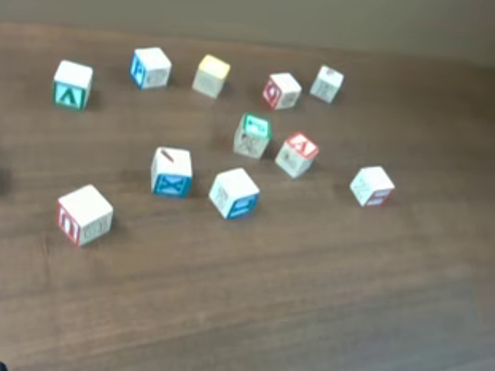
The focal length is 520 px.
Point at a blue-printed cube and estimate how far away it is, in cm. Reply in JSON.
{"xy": [169, 166], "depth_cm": 45.0}
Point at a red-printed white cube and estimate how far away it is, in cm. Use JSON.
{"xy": [284, 89], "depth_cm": 58.9}
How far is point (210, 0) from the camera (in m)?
0.613
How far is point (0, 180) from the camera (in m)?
0.414
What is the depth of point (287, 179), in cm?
53.8
